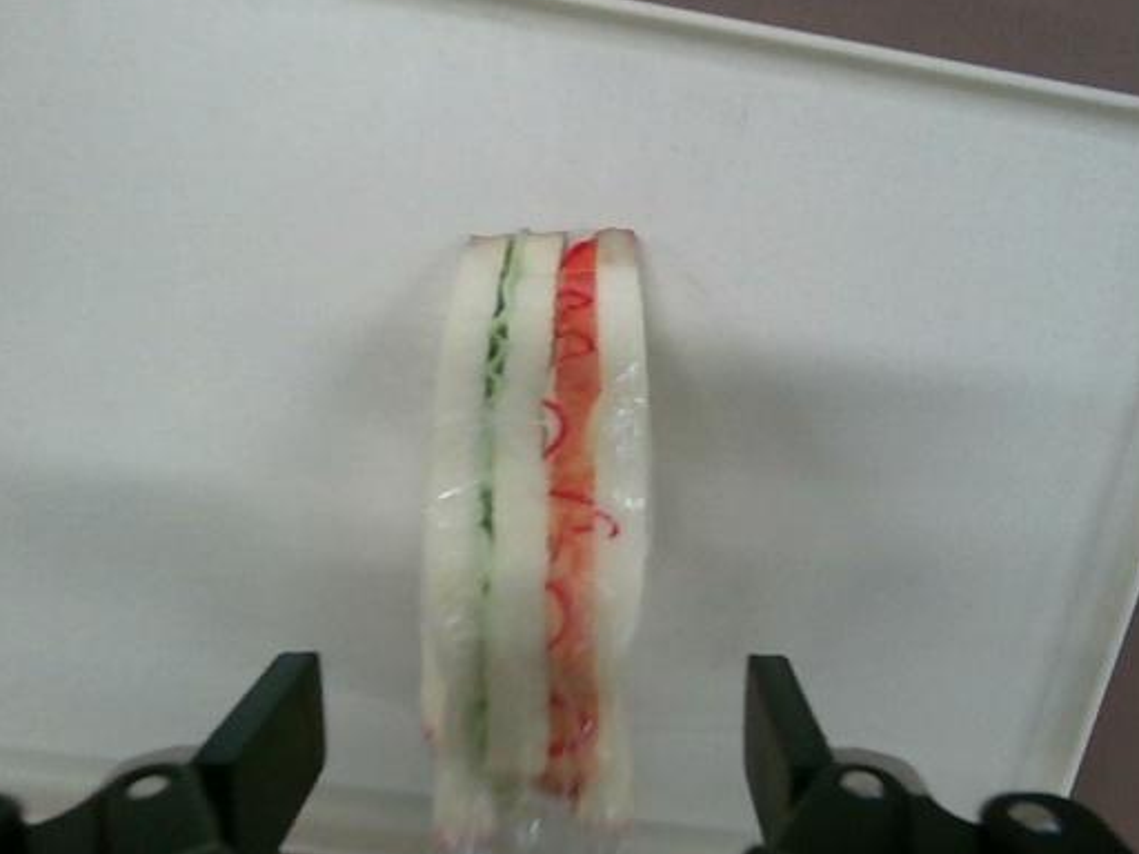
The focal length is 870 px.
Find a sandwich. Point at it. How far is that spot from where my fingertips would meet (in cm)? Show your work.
Where the fingertips would meet: at (540, 679), depth: about 16.3 cm
Sandwich: at (537, 550), depth: about 17.6 cm
Ahead = object depth - fingertip depth = 17.6 - 16.3 = 1.3 cm
Right of the fingertips: about -0.2 cm
Down from the fingertips: about -2.2 cm
Total distance = sqrt(ahead^2 + right^2 + down^2) = sqrt(1.3^2 + (-0.2)^2 + (-2.2)^2) = 2.6 cm
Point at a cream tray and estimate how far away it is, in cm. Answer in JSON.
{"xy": [179, 303], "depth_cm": 24.3}
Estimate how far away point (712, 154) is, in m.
0.238
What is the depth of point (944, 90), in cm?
23.5
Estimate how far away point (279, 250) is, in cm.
24.0
